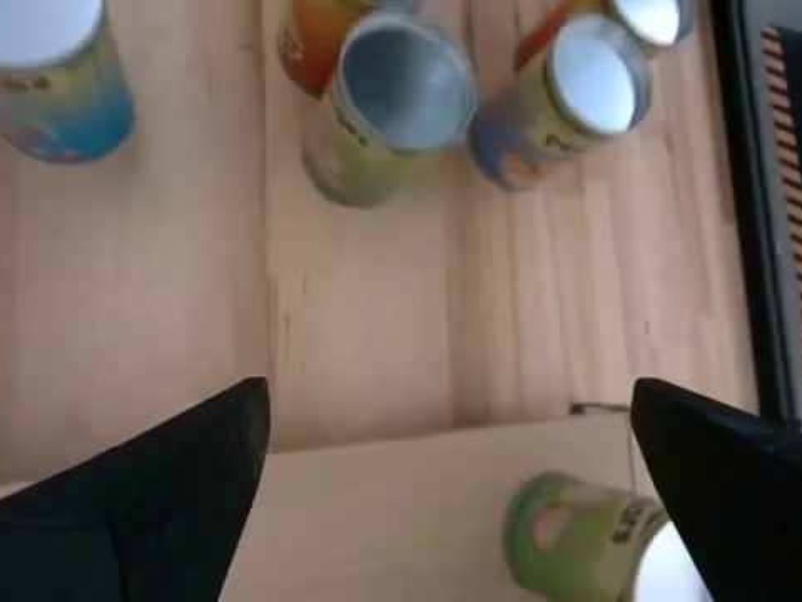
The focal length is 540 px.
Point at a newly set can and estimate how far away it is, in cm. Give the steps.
Position in the image: (391, 116)
Opposite edges: (328, 88), (448, 143)
Size in pixels = √((448 - 328)² + (143 - 88)²) = 132 px
Physical size ≈ 6.1 cm
Distance from the camera = focal length × physical size / size in pixels = 540 × 6.1 / 132 = 25.0 cm
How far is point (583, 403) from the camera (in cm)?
38.1
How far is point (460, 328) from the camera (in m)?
0.354
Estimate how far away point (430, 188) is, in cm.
35.7
